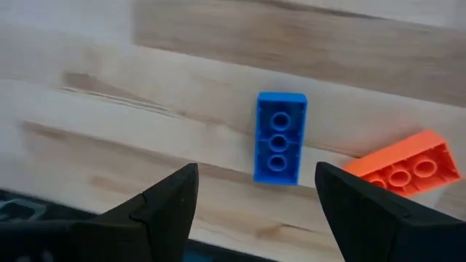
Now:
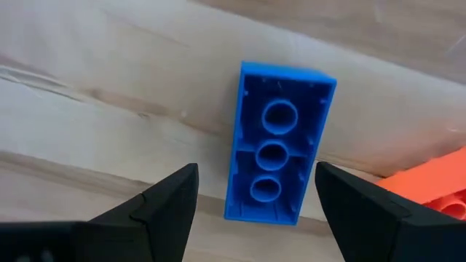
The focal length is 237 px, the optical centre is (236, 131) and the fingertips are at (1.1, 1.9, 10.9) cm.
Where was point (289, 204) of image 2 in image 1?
[292, 173]
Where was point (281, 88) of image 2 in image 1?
[279, 106]
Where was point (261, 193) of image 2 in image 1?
[275, 165]
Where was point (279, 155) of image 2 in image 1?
[282, 142]
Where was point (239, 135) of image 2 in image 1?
[259, 133]
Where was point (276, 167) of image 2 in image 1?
[281, 149]
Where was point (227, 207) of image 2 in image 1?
[255, 174]
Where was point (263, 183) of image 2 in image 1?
[275, 159]
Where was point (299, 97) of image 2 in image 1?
[291, 110]
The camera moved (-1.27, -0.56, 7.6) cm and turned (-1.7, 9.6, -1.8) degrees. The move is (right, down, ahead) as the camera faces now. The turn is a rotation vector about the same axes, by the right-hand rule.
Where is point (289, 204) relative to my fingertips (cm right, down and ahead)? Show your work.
In image 1: (292, 173)
Lens distortion: small
Corrected for the turn = (292, 173) rotated by (1.7, -9.6, 1.8) degrees = (250, 166)
Shift in x = 250 − 289 = -39 px
Pixels from centre = 250 − 236 = 14 px
Depth = (focal length × move right − pixels from centre × move ahead) / shift = (237 × (-1.27) − 14 × 7.6) / (-39) = (-300.99 − 106.4) / (-39) = -407.39 / (-39) = 10.4 cm
Right of the camera = (x − centre x) × depth / focal length = (289 − 236) × 10.4 / 237 = 2.3 cm
Down from the camera = (y − centre y) × depth / focal length = (204 − 131) × 10.4 / 237 = 3.2 cm
From the fingertips = (right, down, depth) − fingertips = (2.3, 3.2, 10.4) − (1.1, 1.9, 10.9) = (1.2, 1.3, -0.5) cm
Between the fingers? maybe
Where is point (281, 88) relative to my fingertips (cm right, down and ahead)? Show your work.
In image 1: (279, 106)
Lens distortion: small
Corrected for the turn = (279, 106) rotated by (1.7, -9.6, 1.8) degrees = (240, 100)
Shift in x = 240 − 281 = -41 px
Pixels from centre = 240 − 236 = 4 px
Depth = (focal length × move right − pixels from centre × move ahead) / shift = (237 × (-1.27) − 4 × 7.6) / (-41) = (-300.99 − 30.4) / (-41) = -331.39 / (-41) = 8.1 cm
Right of the camera = (x − centre x) × depth / focal length = (281 − 236) × 8.1 / 237 = 1.5 cm
Down from the camera = (y − centre y) × depth / focal length = (88 − 131) × 8.1 / 237 = -1.5 cm
From the fingertips = (right, down, depth) − fingertips = (1.5, -1.5, 8.1) − (1.1, 1.9, 10.9) = (0.4, -3.4, -2.8) cm
Between the fingers? no
